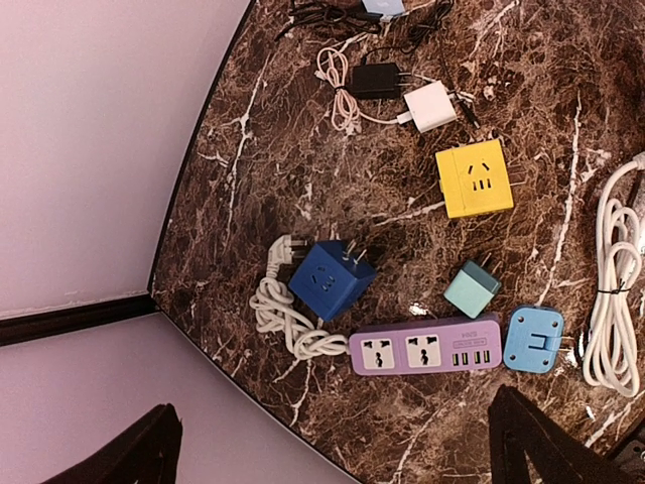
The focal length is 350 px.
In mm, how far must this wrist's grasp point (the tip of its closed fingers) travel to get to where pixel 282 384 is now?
385

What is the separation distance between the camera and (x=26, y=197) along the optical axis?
350mm

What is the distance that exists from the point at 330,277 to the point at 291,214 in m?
0.121

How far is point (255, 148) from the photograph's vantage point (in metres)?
0.449

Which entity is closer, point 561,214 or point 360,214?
point 561,214

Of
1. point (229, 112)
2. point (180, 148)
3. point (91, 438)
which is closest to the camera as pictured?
point (91, 438)

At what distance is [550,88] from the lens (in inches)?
10.54

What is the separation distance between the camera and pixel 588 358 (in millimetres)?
249

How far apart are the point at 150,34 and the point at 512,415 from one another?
1.749ft

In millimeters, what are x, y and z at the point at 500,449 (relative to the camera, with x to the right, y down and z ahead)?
(55, 61, 80)

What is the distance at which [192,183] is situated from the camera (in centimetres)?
51.3

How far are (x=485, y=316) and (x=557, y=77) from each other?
0.841 ft

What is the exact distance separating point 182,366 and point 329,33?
55.5cm

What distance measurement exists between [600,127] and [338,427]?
463 millimetres

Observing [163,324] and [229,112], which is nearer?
[229,112]

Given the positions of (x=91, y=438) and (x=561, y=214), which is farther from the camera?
(x=91, y=438)

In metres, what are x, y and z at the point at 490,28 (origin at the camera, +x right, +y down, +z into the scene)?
(0.191, -0.232, 0.290)

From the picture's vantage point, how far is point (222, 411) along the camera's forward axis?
479mm

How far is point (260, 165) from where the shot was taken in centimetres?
44.6

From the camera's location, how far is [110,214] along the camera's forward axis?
481 millimetres

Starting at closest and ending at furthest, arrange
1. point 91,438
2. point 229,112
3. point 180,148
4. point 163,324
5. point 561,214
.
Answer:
point 561,214 → point 91,438 → point 229,112 → point 180,148 → point 163,324

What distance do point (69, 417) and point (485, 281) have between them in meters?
0.526

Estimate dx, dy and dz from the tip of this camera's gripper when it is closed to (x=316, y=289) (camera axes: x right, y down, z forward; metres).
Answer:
(0.000, -0.007, 0.253)

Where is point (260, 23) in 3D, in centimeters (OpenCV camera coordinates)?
(-7.9, -32.5, 43.7)

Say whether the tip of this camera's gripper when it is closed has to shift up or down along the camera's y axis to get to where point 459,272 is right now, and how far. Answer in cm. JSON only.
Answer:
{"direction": "up", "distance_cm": 2.6}

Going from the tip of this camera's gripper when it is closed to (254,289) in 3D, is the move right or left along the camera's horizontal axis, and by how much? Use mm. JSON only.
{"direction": "left", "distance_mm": 83}

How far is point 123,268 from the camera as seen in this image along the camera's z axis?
554 millimetres
